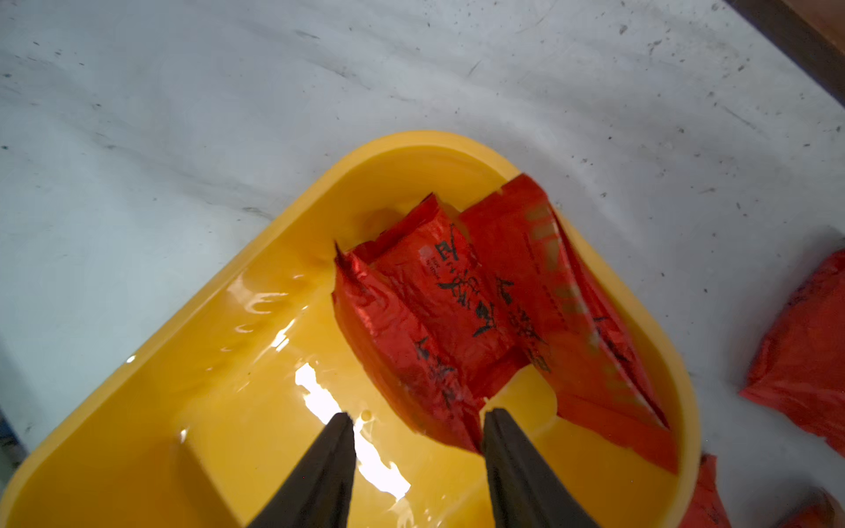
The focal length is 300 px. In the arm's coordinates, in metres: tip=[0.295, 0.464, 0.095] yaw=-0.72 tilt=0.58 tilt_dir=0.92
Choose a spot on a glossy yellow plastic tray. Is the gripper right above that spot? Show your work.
Glossy yellow plastic tray: at (183, 442)
Going straight down, the gripper lands at: (421, 409)
Offset right in the picture ≈ -0.137 m
Offset up in the picture ≈ -0.039 m
Picture right, in the arm's axes = (cos(yaw), sin(yaw)) = (cos(-0.72), sin(-0.72)) = (0.752, -0.659)
Picture up, in the arm's axes = (-sin(yaw), cos(yaw)) = (0.659, 0.752)
Move = offset right × picture right + offset up × picture up = -0.137 × (0.752, -0.659) + (-0.039) × (0.659, 0.752) = (-0.129, 0.061) m
Target = tip + move = (0.295, 0.464) + (-0.129, 0.061) = (0.166, 0.525) m
Length of the move = √((-0.129)² + 0.061²) = 0.143 m
Lined up (within 0.02 m)? 0.143 ≥ 0.02, so no
